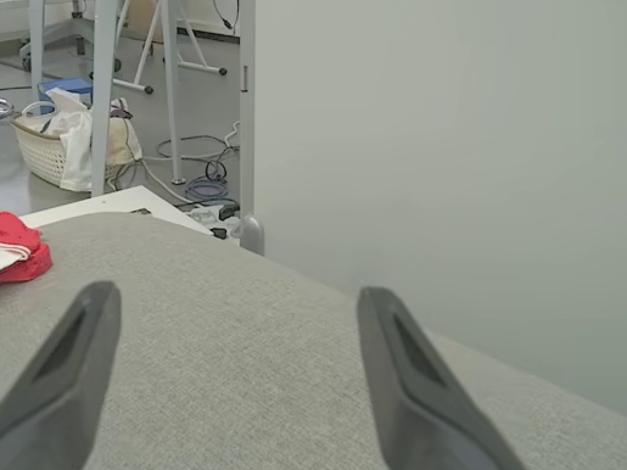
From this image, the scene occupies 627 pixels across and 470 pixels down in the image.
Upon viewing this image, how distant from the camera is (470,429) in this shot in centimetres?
8.1

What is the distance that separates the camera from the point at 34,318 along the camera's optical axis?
424 mm

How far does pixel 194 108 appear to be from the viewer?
226.2cm

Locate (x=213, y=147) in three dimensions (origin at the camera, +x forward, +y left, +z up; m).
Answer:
(1.875, 0.317, 0.276)

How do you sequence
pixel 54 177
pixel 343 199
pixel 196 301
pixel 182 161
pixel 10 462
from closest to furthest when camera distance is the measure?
pixel 10 462 < pixel 196 301 < pixel 343 199 < pixel 54 177 < pixel 182 161

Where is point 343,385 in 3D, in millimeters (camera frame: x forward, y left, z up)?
(384, -18, -95)

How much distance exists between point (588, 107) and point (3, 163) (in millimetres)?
1641

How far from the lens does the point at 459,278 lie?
688mm

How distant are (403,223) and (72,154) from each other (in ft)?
3.400

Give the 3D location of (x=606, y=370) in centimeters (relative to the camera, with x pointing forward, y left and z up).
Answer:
(61.6, -27.7, -13.0)

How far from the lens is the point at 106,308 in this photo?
3.80 inches

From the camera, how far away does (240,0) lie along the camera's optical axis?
2.463ft

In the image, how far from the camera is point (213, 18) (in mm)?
3056

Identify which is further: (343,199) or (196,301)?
(343,199)

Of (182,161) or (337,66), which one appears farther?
(182,161)

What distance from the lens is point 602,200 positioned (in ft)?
1.859

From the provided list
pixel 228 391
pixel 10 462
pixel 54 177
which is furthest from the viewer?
pixel 54 177

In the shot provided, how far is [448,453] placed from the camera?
7.8cm

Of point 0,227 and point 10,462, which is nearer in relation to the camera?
point 10,462

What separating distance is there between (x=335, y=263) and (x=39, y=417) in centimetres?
73.6

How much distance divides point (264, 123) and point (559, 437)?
54.9cm

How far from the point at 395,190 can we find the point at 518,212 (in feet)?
0.449

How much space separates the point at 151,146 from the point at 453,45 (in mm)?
1400
